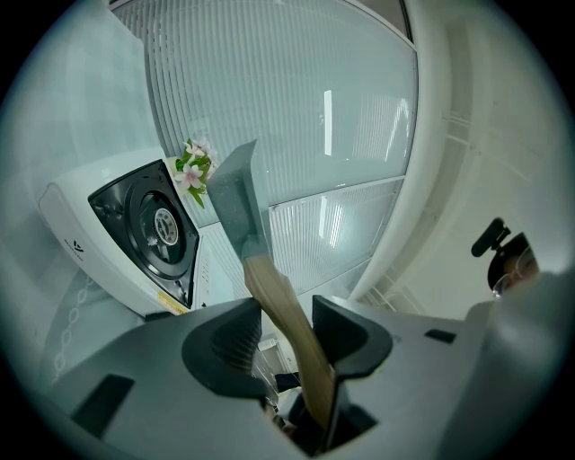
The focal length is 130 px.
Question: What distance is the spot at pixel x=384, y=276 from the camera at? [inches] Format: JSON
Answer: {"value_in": 101.3}

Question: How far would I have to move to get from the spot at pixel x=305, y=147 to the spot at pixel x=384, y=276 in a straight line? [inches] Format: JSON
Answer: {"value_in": 127.3}

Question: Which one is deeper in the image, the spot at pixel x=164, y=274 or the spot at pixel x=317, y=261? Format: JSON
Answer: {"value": "spot at pixel x=317, y=261"}

